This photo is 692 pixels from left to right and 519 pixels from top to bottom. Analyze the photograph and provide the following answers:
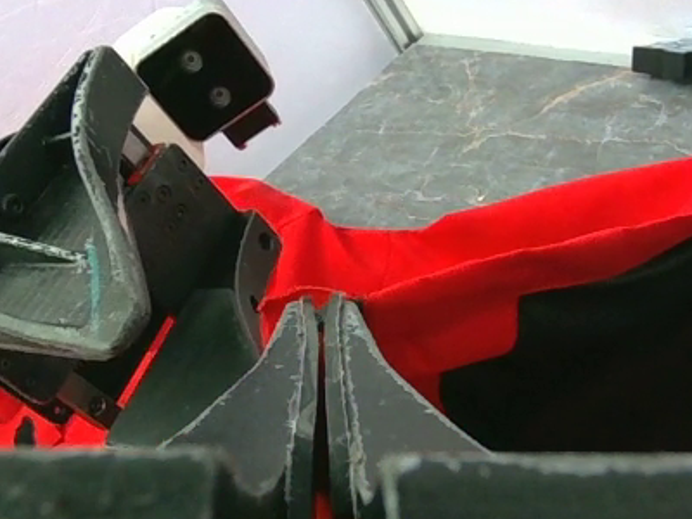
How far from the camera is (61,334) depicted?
162 mm

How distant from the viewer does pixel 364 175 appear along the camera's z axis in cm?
67.2

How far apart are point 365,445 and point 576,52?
0.600m

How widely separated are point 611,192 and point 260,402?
14.06 inches

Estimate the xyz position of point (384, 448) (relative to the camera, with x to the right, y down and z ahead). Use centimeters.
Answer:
(0.4, 2.0, 7.9)

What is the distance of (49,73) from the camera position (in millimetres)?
738

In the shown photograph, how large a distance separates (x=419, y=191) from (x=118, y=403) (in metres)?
0.389

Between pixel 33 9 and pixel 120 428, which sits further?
pixel 33 9

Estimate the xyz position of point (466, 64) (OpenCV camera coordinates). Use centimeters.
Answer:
(11.5, -18.8, 71.5)

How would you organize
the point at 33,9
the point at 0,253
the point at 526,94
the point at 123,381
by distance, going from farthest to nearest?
the point at 33,9 → the point at 526,94 → the point at 123,381 → the point at 0,253

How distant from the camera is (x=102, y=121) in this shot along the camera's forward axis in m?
0.220

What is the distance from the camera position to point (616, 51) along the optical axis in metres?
0.582

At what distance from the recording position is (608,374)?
349mm

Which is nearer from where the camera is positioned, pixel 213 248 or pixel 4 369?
pixel 4 369

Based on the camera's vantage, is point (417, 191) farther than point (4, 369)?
Yes

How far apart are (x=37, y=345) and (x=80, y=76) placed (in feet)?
0.316

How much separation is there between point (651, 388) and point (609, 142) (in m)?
0.221

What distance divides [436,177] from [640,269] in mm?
277

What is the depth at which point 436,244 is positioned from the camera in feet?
1.608

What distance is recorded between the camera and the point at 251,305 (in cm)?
25.3

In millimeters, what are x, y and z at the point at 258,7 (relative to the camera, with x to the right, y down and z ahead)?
(-96, -277, 811)

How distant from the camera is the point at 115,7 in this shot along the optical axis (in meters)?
0.746

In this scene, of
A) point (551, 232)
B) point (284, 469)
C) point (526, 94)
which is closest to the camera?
point (284, 469)
